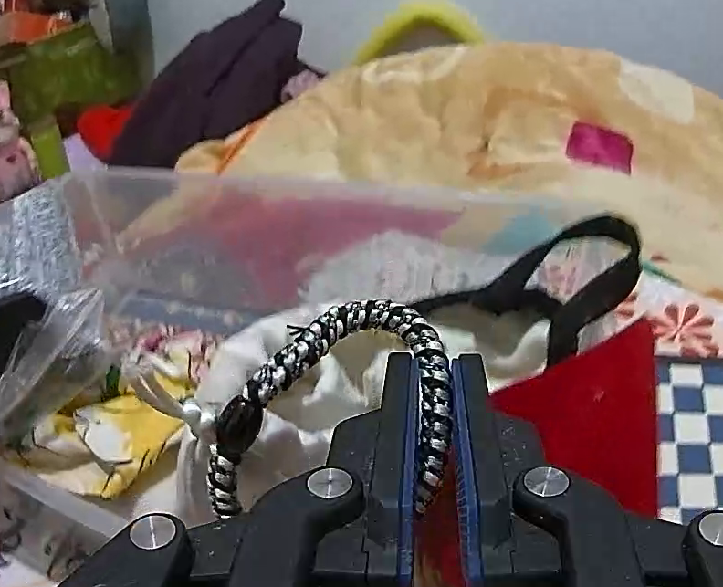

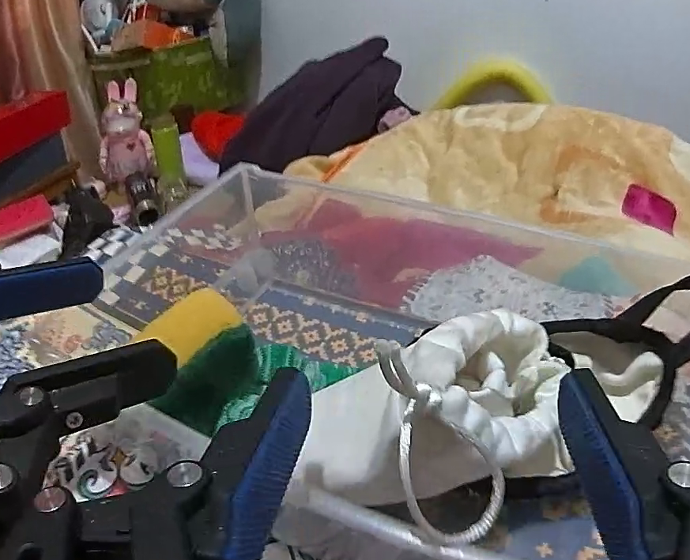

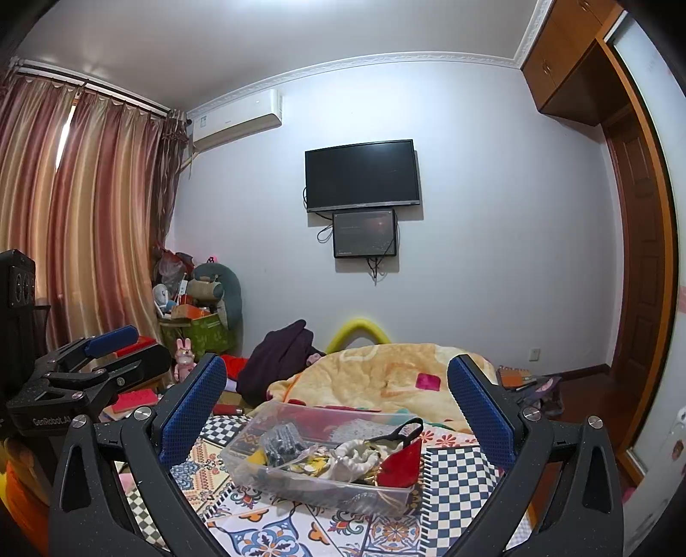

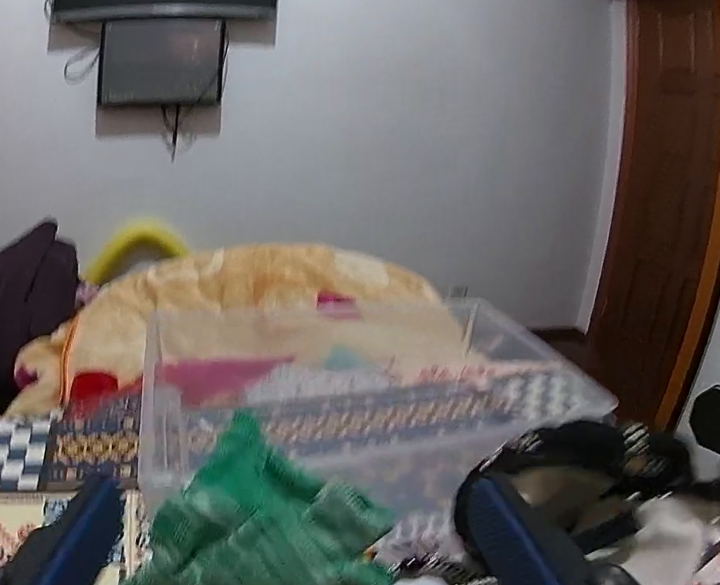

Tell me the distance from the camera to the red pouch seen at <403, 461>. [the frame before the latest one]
275 mm
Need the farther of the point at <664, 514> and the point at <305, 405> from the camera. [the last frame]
the point at <305, 405>
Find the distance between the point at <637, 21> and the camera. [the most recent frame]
1863 mm
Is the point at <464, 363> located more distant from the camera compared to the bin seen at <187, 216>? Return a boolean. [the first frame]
false
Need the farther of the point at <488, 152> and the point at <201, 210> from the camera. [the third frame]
the point at <201, 210>
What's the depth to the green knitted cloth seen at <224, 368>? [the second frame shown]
199 mm
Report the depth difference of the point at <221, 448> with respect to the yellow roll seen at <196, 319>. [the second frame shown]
-104 mm
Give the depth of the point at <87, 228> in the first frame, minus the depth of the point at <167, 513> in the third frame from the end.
206 mm
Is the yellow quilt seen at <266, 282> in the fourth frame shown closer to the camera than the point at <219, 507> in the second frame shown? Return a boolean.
false
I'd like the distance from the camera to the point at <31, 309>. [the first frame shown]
138 mm
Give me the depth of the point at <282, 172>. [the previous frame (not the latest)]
1801 mm
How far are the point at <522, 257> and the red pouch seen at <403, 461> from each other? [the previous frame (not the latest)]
1685 mm
